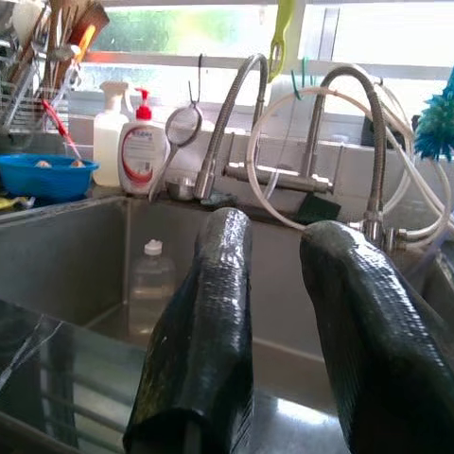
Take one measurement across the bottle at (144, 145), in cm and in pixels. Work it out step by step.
True size ≈ 15.8 cm
Edge pixels: (140, 193), (148, 105)
Size in the image = √((148 - 140)² + (193 - 105)²) = 88 px
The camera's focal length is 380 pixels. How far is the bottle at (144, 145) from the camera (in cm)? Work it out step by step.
Distance from the camera = focal length × true size / size in the image = 380 × 15.8 / 88 = 68.2 cm
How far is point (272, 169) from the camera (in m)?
0.611
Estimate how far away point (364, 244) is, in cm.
7.8
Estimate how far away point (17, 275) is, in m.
0.491
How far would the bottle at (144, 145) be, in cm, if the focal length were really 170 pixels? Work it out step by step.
Distance from the camera = focal length × true size / size in the image = 170 × 15.8 / 88 = 30.5 cm
